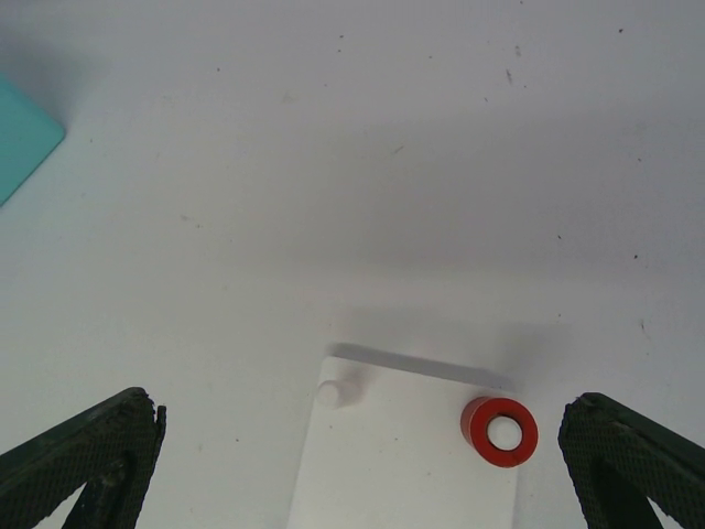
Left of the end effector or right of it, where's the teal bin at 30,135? Left
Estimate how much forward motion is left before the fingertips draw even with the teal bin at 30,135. Approximately 10.5 in
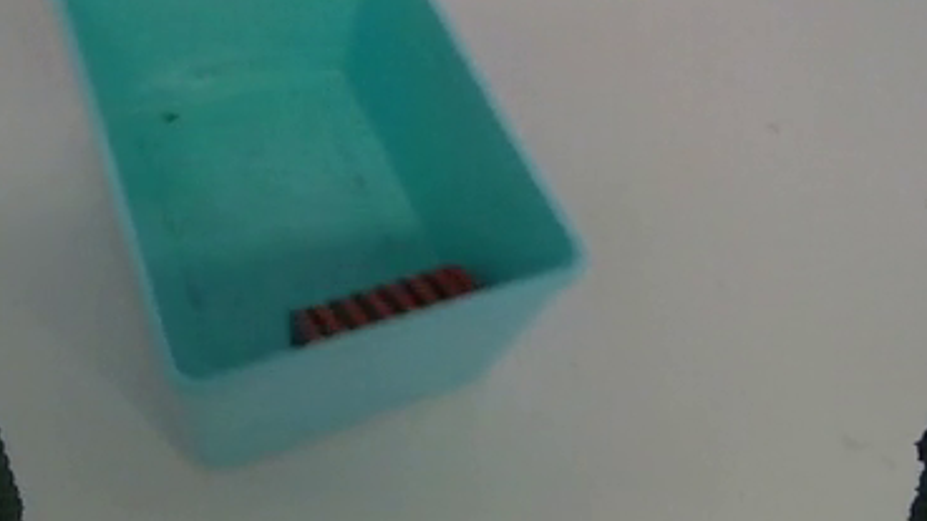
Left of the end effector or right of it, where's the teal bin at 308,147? Left
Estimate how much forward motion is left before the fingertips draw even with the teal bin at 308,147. Approximately 9.2 in
